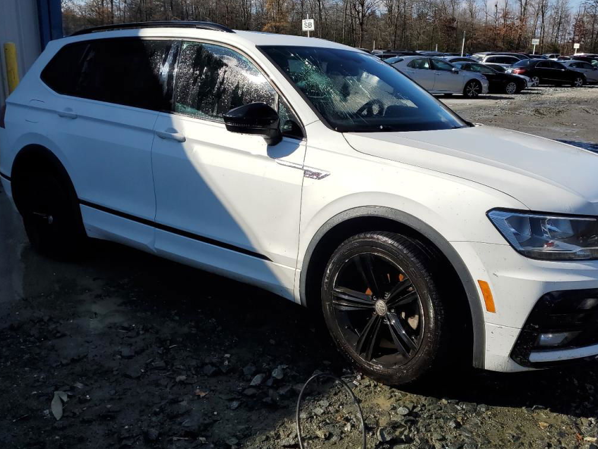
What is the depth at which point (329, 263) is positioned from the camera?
3.19 meters

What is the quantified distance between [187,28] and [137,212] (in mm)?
1209

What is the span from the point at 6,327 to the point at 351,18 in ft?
188

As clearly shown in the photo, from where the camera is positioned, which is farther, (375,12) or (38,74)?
(375,12)

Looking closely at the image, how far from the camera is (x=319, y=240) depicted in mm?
3188

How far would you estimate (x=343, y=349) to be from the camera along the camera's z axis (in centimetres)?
326

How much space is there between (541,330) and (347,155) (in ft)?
4.05

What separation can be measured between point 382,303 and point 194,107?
168cm

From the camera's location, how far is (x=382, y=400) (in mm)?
3092

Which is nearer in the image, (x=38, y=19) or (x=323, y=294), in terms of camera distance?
(x=323, y=294)

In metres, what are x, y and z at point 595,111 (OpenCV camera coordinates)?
(9.17, -3.50, 18.81)

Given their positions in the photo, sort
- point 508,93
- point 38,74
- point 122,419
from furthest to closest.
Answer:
point 508,93
point 38,74
point 122,419

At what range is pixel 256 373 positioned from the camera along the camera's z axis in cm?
332

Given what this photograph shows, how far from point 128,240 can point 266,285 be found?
1.13 m

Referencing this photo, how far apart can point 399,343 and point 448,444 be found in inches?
19.9

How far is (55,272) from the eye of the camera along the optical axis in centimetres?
464

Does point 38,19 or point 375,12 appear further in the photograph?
point 375,12

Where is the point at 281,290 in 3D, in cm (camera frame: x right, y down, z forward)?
(-10, 36, 345)

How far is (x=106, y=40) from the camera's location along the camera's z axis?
4444mm

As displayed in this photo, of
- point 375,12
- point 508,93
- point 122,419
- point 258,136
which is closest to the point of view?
point 122,419

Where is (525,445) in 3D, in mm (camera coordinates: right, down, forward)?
(1018, 992, 2771)

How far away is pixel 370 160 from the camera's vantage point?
306 cm

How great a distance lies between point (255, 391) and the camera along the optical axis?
3154mm
